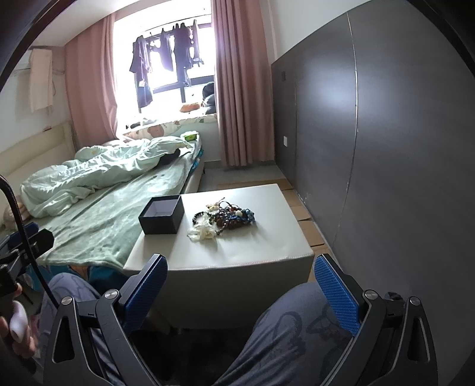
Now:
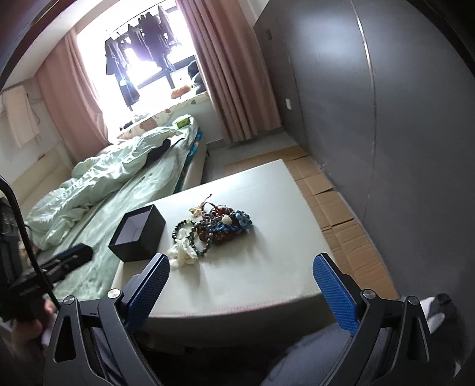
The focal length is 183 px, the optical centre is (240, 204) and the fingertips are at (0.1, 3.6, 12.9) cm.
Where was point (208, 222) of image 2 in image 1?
[224, 213]
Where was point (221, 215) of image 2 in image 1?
[234, 211]
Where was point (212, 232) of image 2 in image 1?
[228, 219]
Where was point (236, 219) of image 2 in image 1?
[246, 213]
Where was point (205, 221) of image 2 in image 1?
[221, 213]
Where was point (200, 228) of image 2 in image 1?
[218, 217]
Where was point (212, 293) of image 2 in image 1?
[227, 255]
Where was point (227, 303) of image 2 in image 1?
[239, 261]
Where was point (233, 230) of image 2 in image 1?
[243, 220]
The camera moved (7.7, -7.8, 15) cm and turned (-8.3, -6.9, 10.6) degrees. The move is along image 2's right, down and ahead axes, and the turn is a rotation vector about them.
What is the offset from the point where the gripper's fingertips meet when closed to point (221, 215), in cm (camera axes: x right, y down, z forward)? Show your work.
Match in image 1: (234, 211)
Lens distortion: small
Without the rotation = (234, 211) rotated by (8.3, 6.9, -10.6) degrees = (255, 183)
Shift in x = 255 - 221 = 34 px
Pixels from centre = 255 - 240 = 15 px
Depth = (focal length · move right - pixels from centre · move ahead) / shift = (183 · 7.7 - 15 · 15) / 34 = (1409.1 - 225) / 34 = 1184.1 / 34 = 34.8 cm
Right of the camera = (x - centre x) · depth / focal length = (221 - 240) · 34.8 / 183 = -3.6 cm
Down from the camera = (y - centre y) · depth / focal length = (215 - 204) · 34.8 / 183 = 2.1 cm
From the fingertips = (right, down, depth) - fingertips = (-3.6, 2.1, 34.8) - (0.1, 3.6, 12.9) = (-3.7, -1.5, 21.9) cm
Between the fingers? no
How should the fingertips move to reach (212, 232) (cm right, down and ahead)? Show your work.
Match in image 1: (228, 219)
Lens distortion: small
Without the rotation = (228, 219) rotated by (8.3, 6.9, -10.6) degrees = (250, 192)
Shift in y = 192 - 232 = -40 px
Pixels from centre = 192 - 204 = -12 px
Depth = (focal length · move down - pixels from centre · move ahead) / shift = (183 · (-7.8) - (-12) · 15) / (-40) = (-1427.4 - (-180)) / (-40) = -1247.4 / (-40) = 31.2 cm
Right of the camera = (x - centre x) · depth / focal length = (212 - 240) · 31.2 / 183 = -4.8 cm
Down from the camera = (y - centre y) · depth / focal length = (232 - 204) · 31.2 / 183 = 4.8 cm
From the fingertips = (right, down, depth) - fingertips = (-4.8, 4.8, 31.2) - (0.1, 3.6, 12.9) = (-4.9, 1.2, 18.3) cm
Between the fingers? no
